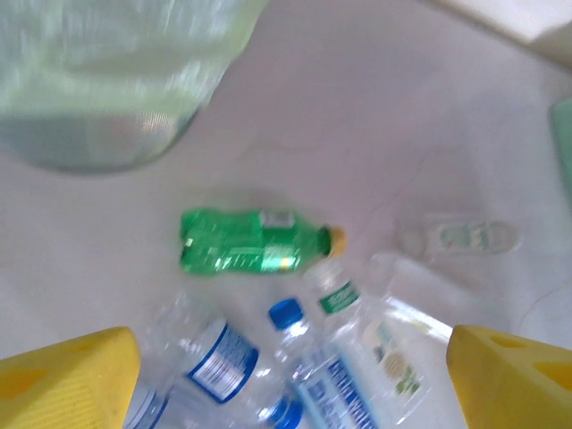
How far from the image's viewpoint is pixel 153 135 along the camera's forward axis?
1.045ft

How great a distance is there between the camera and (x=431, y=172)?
0.467 m

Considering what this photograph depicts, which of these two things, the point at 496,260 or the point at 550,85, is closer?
the point at 496,260

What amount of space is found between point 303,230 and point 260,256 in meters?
0.048

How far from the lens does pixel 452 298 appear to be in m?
0.422

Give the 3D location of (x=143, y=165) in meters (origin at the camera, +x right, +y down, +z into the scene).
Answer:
(-0.139, -0.047, 0.341)

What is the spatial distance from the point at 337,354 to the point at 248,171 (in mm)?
204

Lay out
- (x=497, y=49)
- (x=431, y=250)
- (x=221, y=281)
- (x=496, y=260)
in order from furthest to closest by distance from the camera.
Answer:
(x=497, y=49) > (x=496, y=260) > (x=431, y=250) > (x=221, y=281)

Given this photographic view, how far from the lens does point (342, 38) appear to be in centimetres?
45.6

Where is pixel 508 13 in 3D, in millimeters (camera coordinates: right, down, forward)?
(353, -318, 552)

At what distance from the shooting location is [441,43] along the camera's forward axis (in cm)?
52.0

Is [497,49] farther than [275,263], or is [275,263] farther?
[497,49]

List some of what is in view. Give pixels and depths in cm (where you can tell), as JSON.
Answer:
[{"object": "green bottle", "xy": [255, 239], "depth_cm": 30.6}, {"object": "clear bottles", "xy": [210, 357]}]

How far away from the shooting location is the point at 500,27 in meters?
0.577

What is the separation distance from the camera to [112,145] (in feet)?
1.021

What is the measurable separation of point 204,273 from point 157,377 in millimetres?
94

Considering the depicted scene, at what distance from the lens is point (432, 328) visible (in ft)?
1.243

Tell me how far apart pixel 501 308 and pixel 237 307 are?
36.1cm
